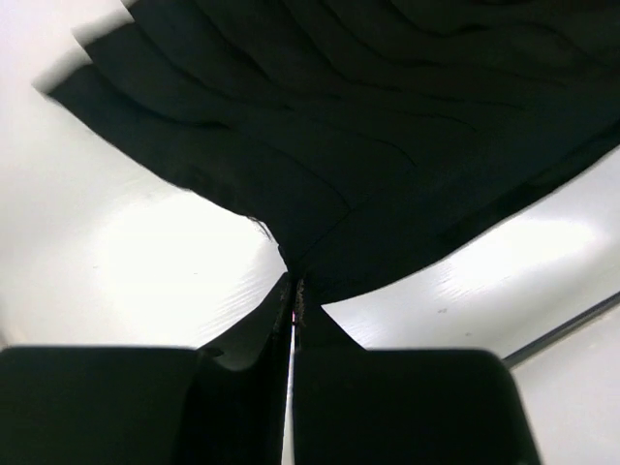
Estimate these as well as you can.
The actual distance between pixel (500, 23) and pixel (366, 18) is close to 116 mm.
Of pixel (266, 312) and pixel (5, 96), the one with the larger depth is pixel (5, 96).
Looking through the camera, pixel (217, 144) is about 354 mm away.
The straight-line distance between pixel (266, 312) and pixel (74, 79) is 378 mm.
